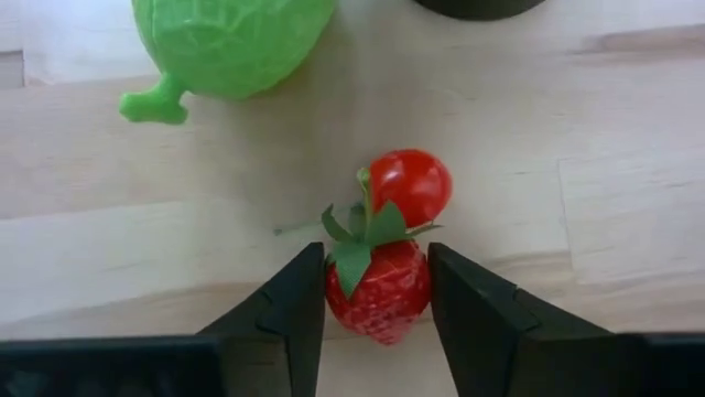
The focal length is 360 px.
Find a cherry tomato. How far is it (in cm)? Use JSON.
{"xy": [410, 184], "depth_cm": 10.2}
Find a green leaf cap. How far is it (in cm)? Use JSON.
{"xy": [369, 229], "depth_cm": 9.8}
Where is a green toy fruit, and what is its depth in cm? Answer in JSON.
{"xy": [226, 40], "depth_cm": 8.6}
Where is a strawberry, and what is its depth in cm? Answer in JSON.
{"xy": [378, 289], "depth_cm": 9.3}
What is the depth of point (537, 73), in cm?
12.7
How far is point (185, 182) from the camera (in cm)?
12.1
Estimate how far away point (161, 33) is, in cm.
8.3
